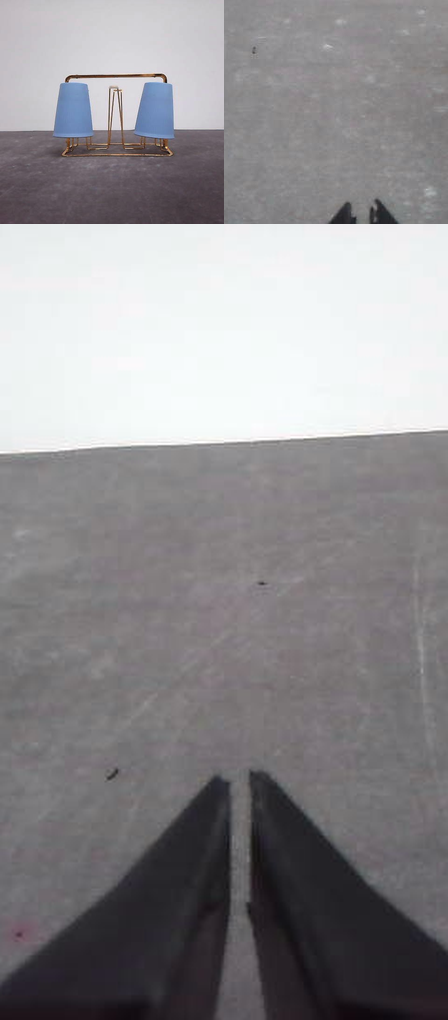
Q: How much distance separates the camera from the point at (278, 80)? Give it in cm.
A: That's 41.4 cm.
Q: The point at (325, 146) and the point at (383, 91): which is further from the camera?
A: The point at (383, 91) is farther.
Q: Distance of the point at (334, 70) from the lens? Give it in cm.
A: About 43.5 cm from the camera.
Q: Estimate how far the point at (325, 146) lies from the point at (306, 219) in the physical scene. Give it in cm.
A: 7.5 cm
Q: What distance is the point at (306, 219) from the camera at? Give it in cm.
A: The depth is 27.0 cm.
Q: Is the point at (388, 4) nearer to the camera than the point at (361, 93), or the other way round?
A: The point at (361, 93), I think.
